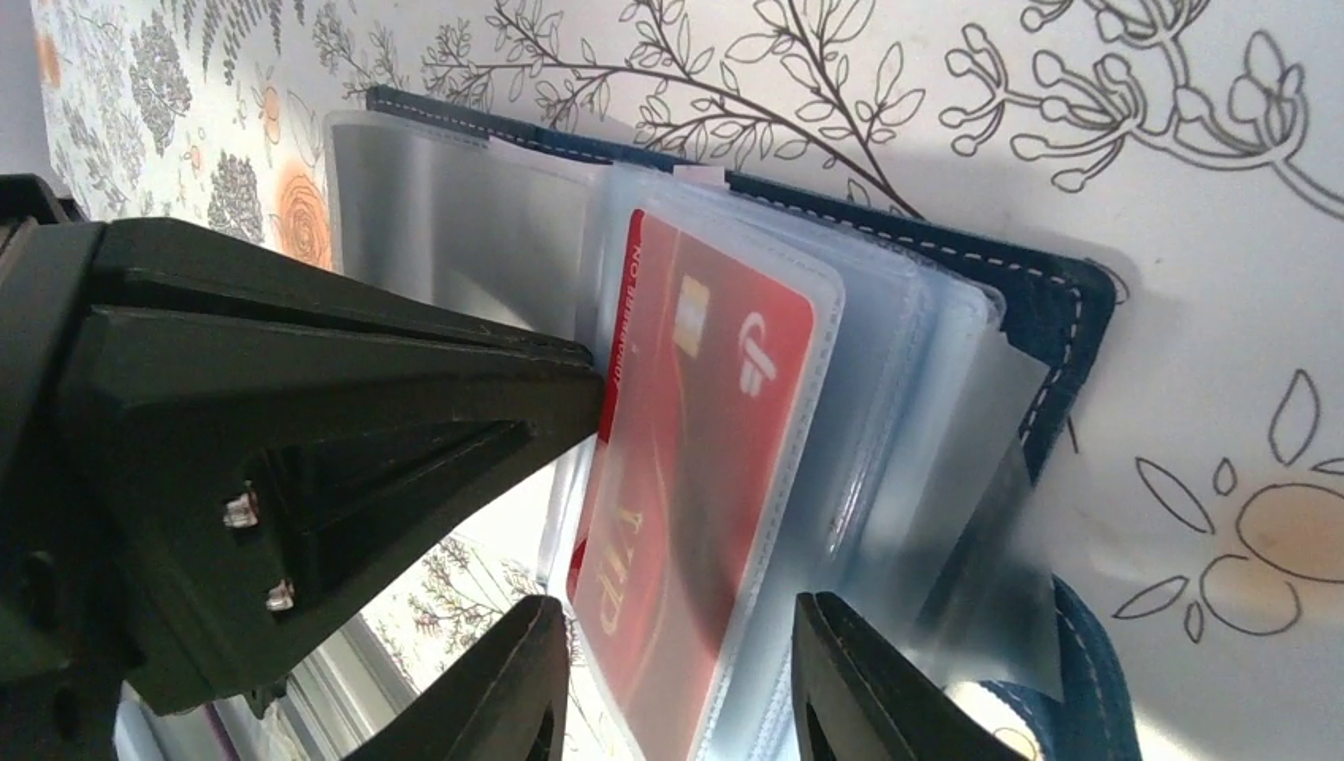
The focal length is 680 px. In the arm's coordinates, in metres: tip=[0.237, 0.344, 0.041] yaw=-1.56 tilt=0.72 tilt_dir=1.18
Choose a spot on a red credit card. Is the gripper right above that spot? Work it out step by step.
Red credit card: pixel (698, 460)
Going straight down, the gripper lands at: (741, 594)
Error right in the picture ≈ -0.010 m
Error up in the picture ≈ 0.019 m
Picture right, in the arm's axes = (cos(yaw), sin(yaw)) = (cos(-1.56), sin(-1.56)) = (0.011, -1.000)
Picture up, in the arm's axes = (-sin(yaw), cos(yaw)) = (1.000, 0.011)
Move = error right × picture right + error up × picture up = -0.010 × (0.011, -1.000) + 0.019 × (1.000, 0.011) = (0.019, 0.010) m
Target = tip + move = (0.237, 0.344) + (0.019, 0.010) = (0.256, 0.354) m
Length of the move = √(0.019² + 0.010²) = 0.021 m
Lined up (within 0.02 m)? 0.021 ≥ 0.02, so no
